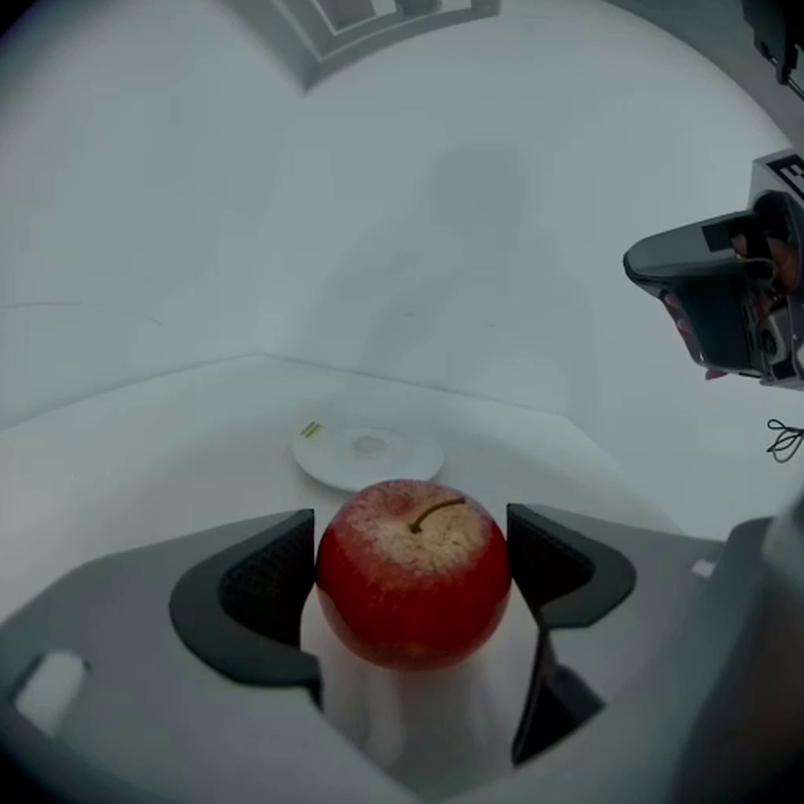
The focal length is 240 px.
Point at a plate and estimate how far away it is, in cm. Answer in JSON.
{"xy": [368, 457], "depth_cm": 23.8}
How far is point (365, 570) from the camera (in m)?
0.069
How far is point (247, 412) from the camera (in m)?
0.286
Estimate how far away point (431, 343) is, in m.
0.507
